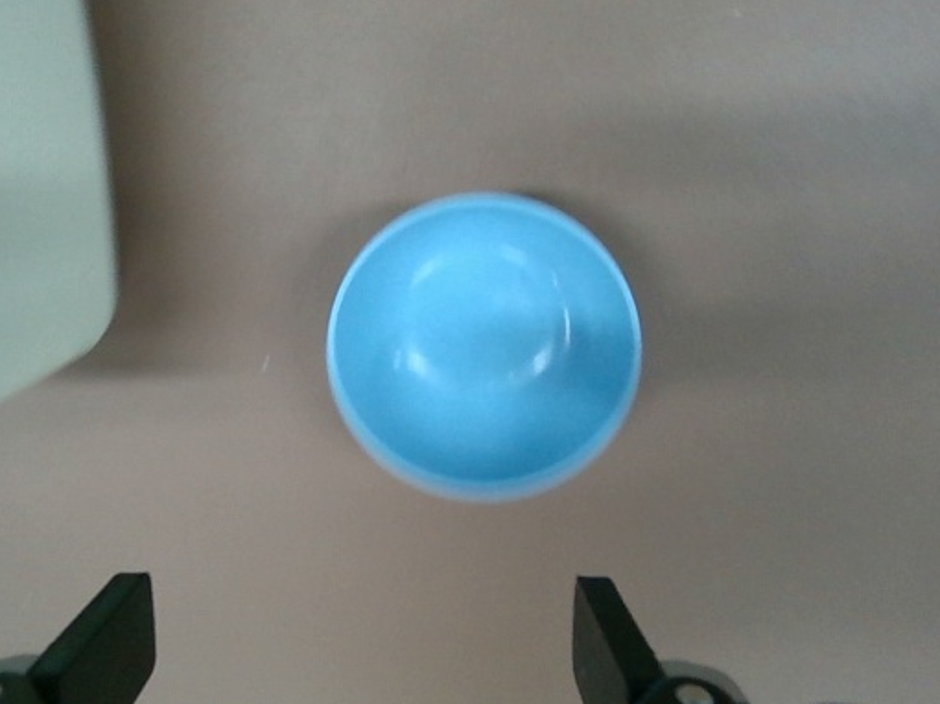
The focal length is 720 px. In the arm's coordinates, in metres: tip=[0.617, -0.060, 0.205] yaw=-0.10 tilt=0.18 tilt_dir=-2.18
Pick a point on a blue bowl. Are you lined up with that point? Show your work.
Blue bowl: at (485, 345)
Spot straight below the gripper: (420, 381)
Error right in the picture ≈ 0.031 m
Error up in the picture ≈ 0.017 m
Picture right, in the arm's axes = (cos(yaw), sin(yaw)) = (cos(-0.10), sin(-0.10)) = (0.995, -0.100)
Picture up, in the arm's axes = (-sin(yaw), cos(yaw)) = (0.100, 0.995)
Move = error right * picture right + error up * picture up = 0.031 * (0.995, -0.100) + 0.017 * (0.100, 0.995) = (0.033, 0.014) m
Target = tip + move = (0.617, -0.060) + (0.033, 0.014) = (0.650, -0.046) m
Length of the move = sqrt(0.033^2 + 0.014^2) = 0.036 m
Lined up (within 0.02 m)? 0.036 >= 0.02, so no
